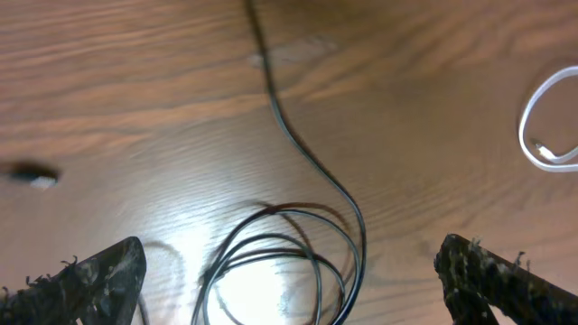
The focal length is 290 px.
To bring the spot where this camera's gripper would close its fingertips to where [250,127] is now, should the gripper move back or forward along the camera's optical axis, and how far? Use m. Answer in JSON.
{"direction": "forward", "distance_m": 0.186}

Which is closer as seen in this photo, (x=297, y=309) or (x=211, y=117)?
(x=211, y=117)

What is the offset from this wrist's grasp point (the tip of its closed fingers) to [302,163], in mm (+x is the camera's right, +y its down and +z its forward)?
(17, -32, 200)

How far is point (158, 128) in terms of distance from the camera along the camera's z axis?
0.879 ft

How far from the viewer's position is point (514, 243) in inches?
13.92

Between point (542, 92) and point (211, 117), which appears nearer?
point (211, 117)

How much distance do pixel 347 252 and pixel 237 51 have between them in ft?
0.77

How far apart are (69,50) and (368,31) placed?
0.879 feet

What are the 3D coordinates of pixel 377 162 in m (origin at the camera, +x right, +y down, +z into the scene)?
(0.096, 0.002, 0.308)

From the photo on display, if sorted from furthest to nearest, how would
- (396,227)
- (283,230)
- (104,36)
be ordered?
(396,227)
(283,230)
(104,36)

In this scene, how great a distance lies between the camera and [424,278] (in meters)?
0.34

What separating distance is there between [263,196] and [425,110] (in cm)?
19.1

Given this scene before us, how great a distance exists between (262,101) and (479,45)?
0.770 feet

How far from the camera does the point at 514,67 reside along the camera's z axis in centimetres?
31.4

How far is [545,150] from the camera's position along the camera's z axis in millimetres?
337

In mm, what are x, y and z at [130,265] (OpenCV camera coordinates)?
(-45, 30, 85)

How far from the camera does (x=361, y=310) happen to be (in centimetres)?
33.5

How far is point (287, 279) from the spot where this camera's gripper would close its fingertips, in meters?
0.24

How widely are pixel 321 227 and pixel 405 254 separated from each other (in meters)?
0.11

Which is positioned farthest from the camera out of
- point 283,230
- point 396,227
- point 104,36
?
point 396,227

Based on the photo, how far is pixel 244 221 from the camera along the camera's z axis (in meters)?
0.30

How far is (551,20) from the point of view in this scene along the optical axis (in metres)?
0.31

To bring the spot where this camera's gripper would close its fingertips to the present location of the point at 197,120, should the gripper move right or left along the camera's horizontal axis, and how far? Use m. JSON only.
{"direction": "left", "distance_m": 0.082}

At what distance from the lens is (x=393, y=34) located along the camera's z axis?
0.29 metres

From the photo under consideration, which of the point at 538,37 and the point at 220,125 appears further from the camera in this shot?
the point at 538,37

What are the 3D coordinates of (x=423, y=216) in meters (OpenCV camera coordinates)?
(0.153, 0.062, 0.327)

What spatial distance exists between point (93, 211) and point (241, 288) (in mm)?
163
